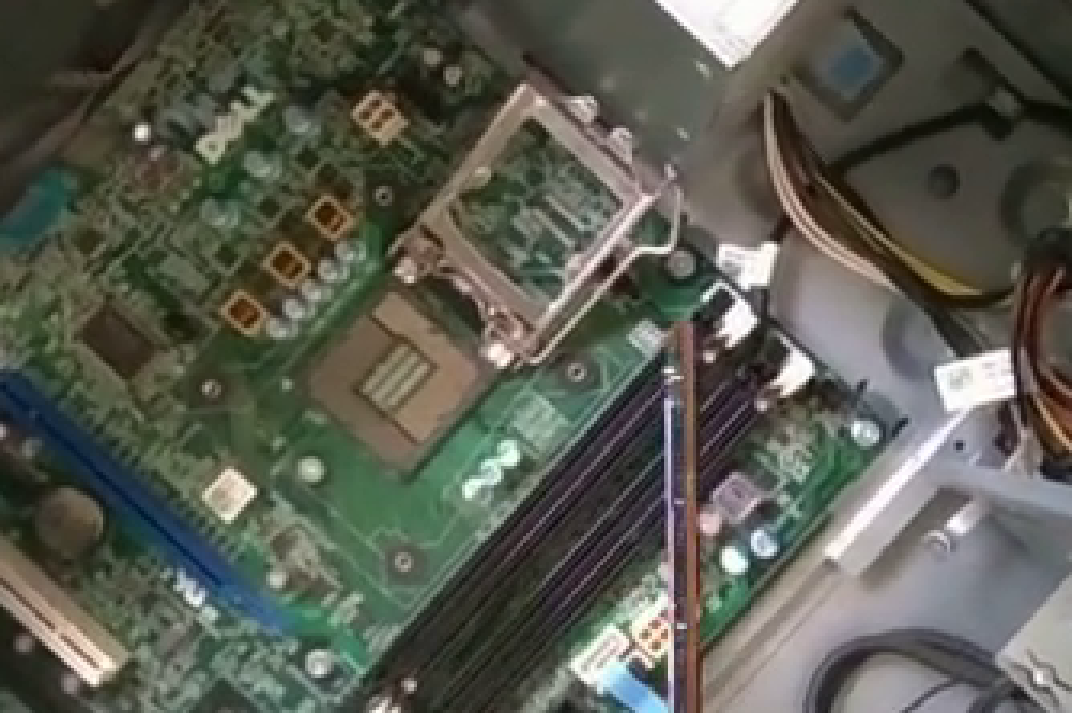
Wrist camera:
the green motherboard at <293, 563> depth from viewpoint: 37.2 cm.
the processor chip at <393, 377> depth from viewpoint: 36.7 cm.
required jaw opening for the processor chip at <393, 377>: 4.1 cm.
